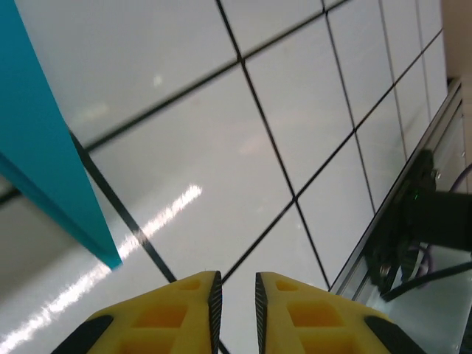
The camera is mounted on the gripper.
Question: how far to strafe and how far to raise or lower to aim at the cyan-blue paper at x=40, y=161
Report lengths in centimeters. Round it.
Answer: 7 to the left, then 3 up

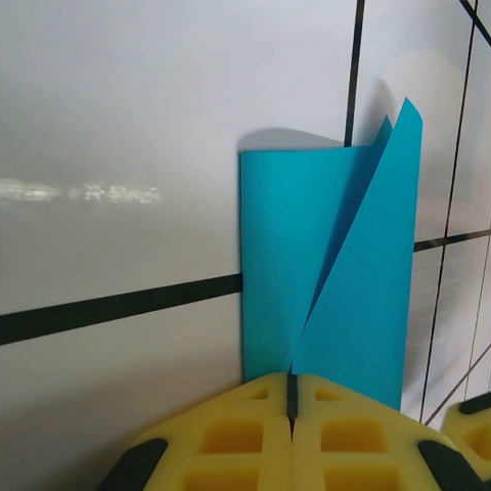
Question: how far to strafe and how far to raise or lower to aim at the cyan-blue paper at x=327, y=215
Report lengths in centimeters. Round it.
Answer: 1 to the right, then 4 up

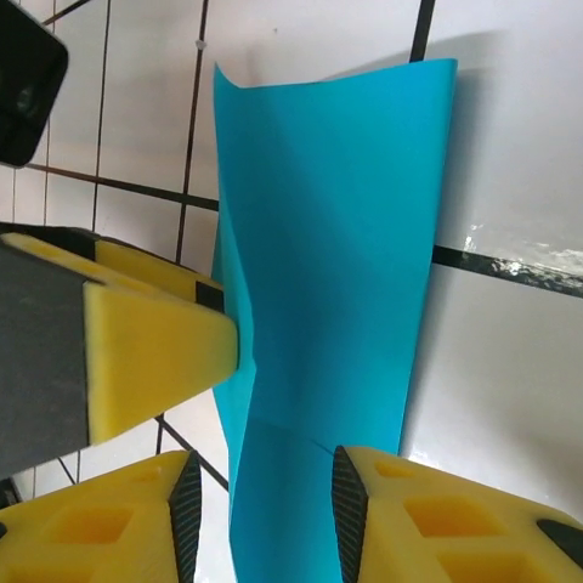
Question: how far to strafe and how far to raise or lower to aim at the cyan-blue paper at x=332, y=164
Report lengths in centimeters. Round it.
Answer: 2 to the right, then 5 up

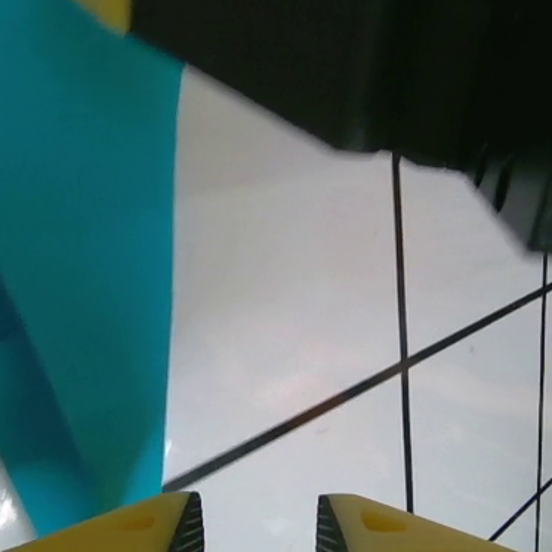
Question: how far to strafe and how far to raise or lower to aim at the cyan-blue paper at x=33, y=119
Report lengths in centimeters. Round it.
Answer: 4 to the left, then 6 up

